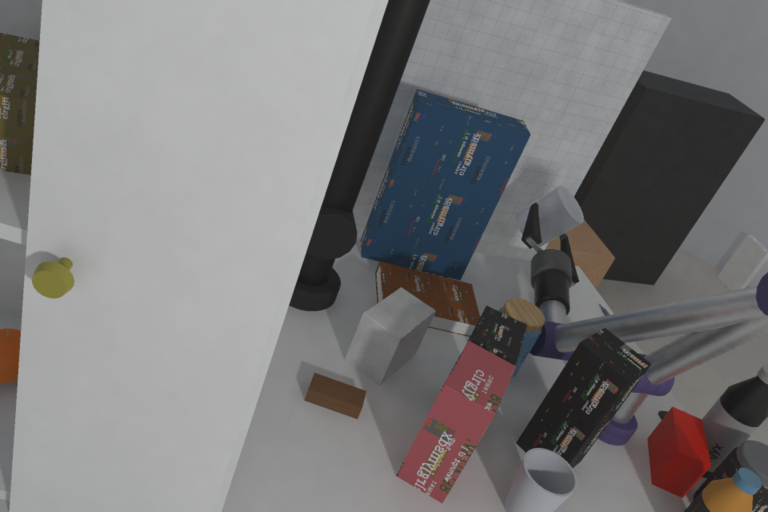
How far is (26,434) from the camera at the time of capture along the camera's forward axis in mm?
626

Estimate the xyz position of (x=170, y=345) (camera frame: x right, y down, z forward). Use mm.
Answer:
(-168, 70, 562)

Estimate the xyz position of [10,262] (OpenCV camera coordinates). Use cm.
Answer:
(-43.8, 0.7, 83.3)

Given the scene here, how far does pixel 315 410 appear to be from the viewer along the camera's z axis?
0.929 m

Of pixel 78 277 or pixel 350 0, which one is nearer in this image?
pixel 350 0

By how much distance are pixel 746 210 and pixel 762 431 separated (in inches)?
52.32

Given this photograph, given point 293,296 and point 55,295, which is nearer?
point 55,295

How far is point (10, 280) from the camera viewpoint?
847 mm

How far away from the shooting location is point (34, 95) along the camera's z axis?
1.821 feet

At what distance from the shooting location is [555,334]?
1084 mm

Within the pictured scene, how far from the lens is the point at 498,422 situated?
1026mm

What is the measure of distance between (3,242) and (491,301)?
0.789 m

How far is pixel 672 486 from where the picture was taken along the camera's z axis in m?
1.017

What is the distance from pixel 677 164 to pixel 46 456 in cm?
274.0

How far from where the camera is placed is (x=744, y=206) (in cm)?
353.4

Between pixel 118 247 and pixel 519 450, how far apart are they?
0.673 m

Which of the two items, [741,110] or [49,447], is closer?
[49,447]
